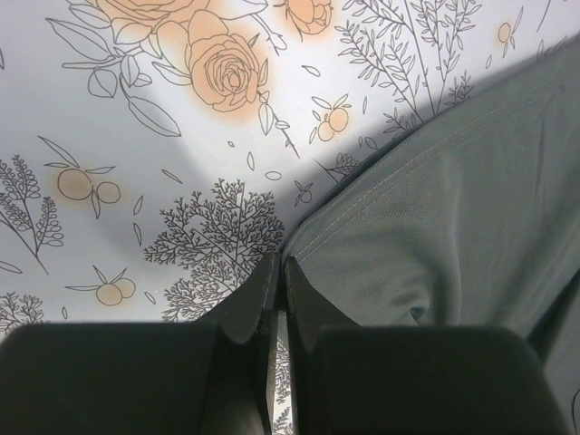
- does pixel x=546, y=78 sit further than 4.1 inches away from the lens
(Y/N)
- Y
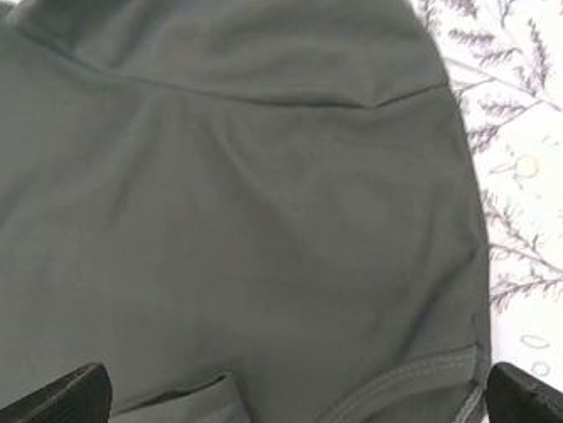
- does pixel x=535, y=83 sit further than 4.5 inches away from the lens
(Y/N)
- Y
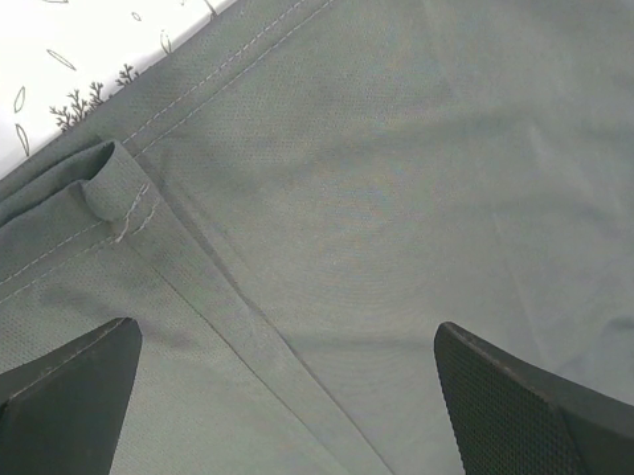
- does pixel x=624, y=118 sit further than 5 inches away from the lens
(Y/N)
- Y
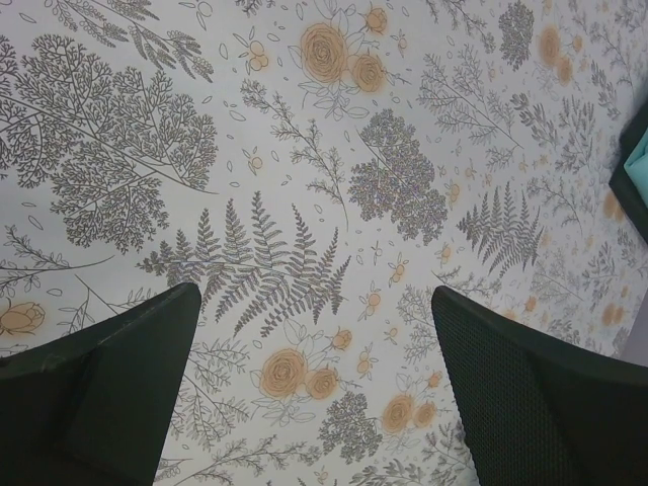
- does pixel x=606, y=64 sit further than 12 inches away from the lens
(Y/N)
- Y
